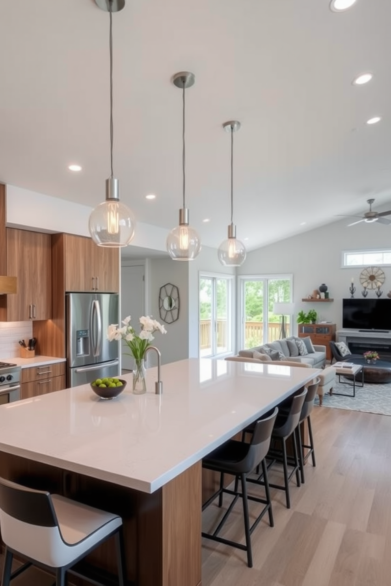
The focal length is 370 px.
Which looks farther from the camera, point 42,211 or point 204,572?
point 42,211

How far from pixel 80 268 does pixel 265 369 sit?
2.58 m

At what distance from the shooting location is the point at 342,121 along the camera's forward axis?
12.5ft

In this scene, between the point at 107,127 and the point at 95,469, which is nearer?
the point at 95,469

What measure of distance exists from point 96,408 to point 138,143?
251 centimetres

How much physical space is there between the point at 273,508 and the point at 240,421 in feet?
4.17

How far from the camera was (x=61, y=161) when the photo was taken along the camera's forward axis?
3.62 metres

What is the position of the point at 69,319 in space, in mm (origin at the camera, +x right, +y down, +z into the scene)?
(-1488, 311, 4391)

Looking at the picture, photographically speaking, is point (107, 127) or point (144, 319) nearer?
point (144, 319)

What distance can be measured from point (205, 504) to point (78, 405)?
1128mm

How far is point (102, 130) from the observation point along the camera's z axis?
3180 millimetres

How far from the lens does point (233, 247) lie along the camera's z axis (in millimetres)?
3148

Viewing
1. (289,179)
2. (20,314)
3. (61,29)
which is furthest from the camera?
(289,179)

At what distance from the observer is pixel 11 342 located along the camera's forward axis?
173 inches

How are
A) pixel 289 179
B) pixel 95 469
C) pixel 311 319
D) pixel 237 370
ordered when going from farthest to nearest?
pixel 311 319
pixel 289 179
pixel 237 370
pixel 95 469

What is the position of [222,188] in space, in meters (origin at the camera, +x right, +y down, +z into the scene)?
(0.36, -1.44, 5.07)

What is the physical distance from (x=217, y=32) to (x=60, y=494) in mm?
2772

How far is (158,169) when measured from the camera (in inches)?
165

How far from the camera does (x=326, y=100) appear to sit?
3320 mm

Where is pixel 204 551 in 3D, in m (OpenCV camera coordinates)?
(0.06, 1.58, 2.26)

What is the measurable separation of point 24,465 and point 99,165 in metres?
2.87

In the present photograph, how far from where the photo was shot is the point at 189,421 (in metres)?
1.94

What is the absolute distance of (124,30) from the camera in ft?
7.00
